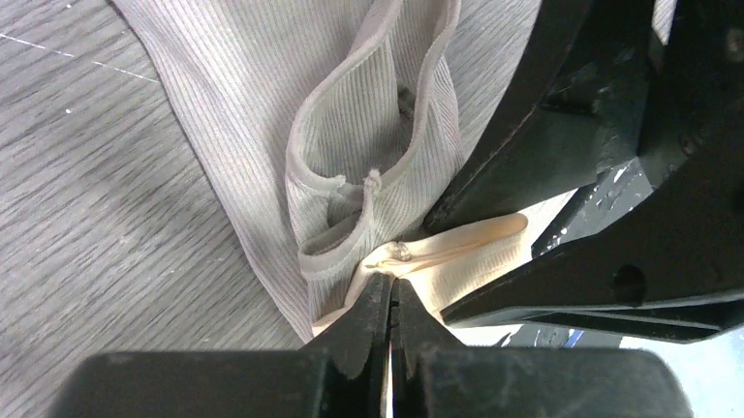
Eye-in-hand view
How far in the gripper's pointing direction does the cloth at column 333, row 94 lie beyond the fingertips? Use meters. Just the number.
0.034
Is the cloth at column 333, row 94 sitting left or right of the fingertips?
left
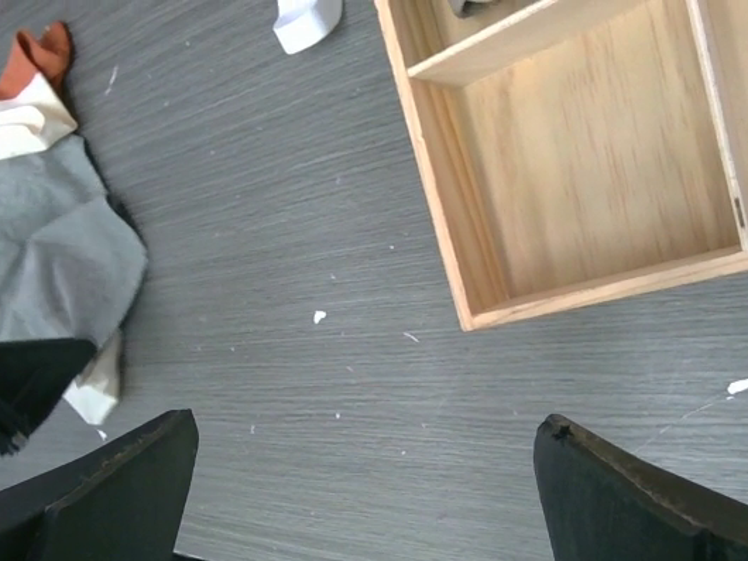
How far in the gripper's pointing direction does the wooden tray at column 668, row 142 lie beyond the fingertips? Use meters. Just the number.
0.143
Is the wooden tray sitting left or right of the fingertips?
right
